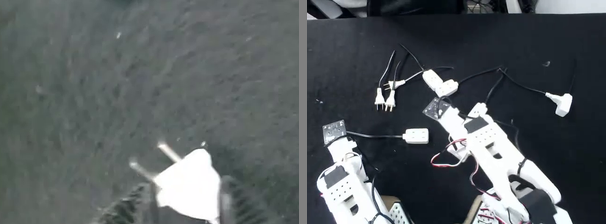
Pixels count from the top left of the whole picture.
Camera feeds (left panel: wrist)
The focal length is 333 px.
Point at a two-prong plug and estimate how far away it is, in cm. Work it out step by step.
Location: (189, 180)
Edges: (168, 206), (217, 172)
Span in pixels = sqrt((217 - 168)^2 + (206 - 172)^2) = 60 px
Physical span: about 2.4 cm
Depth = focal length * physical span / span in pixels = 333 * 2.4 / 60 = 13.3 cm
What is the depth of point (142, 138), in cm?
13.5
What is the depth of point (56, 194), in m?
0.144
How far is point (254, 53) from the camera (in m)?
0.122
